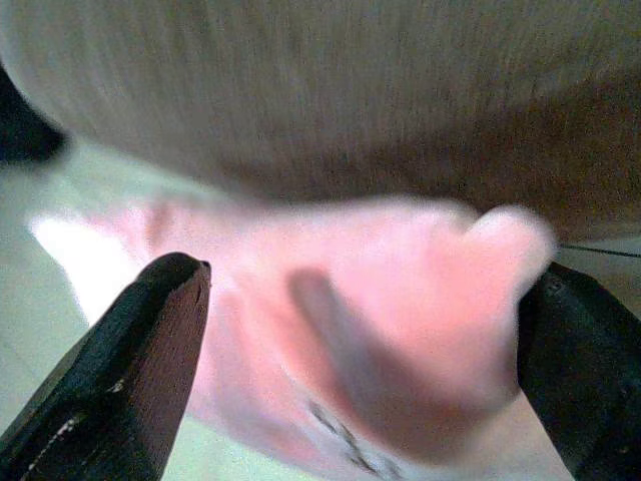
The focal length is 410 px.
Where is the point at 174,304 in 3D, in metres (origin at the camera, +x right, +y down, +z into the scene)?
(-0.027, 0.012, 0.076)

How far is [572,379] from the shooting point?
0.239 feet

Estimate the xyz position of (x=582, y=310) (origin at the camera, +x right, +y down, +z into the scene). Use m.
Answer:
(0.045, 0.012, 0.070)

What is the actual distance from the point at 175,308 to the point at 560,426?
75 millimetres

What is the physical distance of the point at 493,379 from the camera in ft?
0.277

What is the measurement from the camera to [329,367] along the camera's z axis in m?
0.115

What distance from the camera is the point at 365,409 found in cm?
10.6

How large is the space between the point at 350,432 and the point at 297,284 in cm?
4.9

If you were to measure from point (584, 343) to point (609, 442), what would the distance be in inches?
0.60

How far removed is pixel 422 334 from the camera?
3.39 inches

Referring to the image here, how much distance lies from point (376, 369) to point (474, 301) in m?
0.031

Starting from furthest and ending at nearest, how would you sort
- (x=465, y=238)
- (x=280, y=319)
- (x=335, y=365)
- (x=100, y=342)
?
1. (x=280, y=319)
2. (x=335, y=365)
3. (x=465, y=238)
4. (x=100, y=342)

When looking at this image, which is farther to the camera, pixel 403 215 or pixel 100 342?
pixel 403 215

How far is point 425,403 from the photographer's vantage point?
94mm

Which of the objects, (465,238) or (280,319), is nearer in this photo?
(465,238)

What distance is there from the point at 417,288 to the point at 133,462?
61mm

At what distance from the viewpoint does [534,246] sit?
8.0 centimetres

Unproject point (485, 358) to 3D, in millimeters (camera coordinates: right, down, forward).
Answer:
(33, 24, 83)

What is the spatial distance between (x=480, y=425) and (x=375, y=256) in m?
0.047

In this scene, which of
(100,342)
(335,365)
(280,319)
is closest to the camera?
(100,342)

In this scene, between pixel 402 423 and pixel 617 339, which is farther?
pixel 402 423

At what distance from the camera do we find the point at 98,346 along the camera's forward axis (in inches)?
2.51

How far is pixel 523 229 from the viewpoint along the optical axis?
8.0 cm
